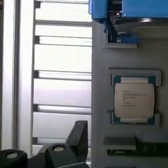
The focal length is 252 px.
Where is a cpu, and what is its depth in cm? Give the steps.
Position in the image: (133, 97)
Edge pixels: (114, 101), (154, 101)
Size in pixels = 154 - 114 = 40 px
Actual size ≈ 4.3 cm
Depth = focal length · actual size / size in pixels = 252 · 4.3 / 40 = 27.1 cm
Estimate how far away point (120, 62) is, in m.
0.279
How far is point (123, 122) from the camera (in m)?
0.272
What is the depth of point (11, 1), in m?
0.282
